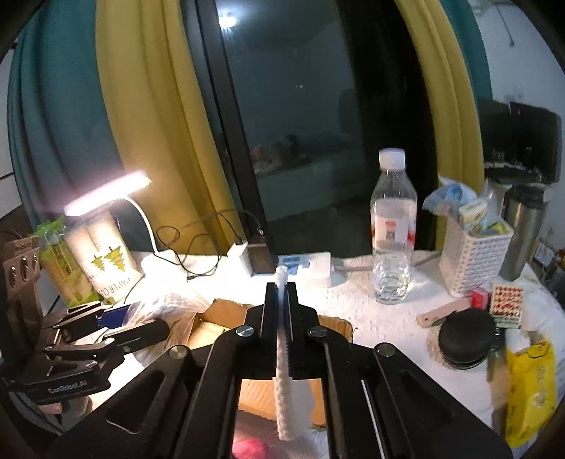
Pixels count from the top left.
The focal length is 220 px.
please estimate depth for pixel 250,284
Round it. Depth: 16 inches.
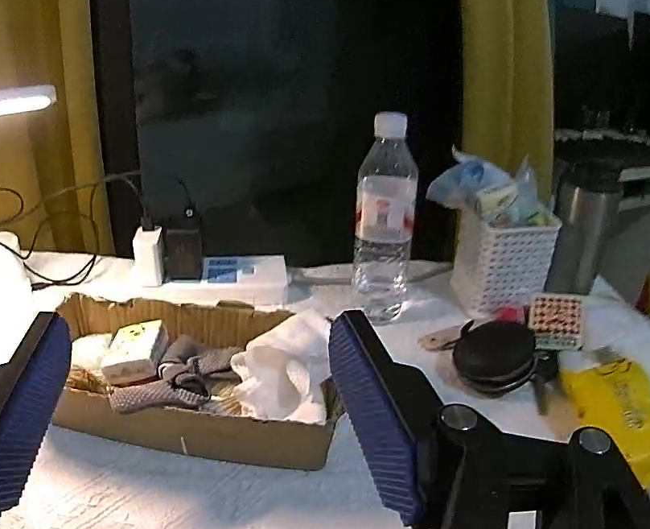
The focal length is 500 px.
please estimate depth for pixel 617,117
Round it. Depth: 60 inches.
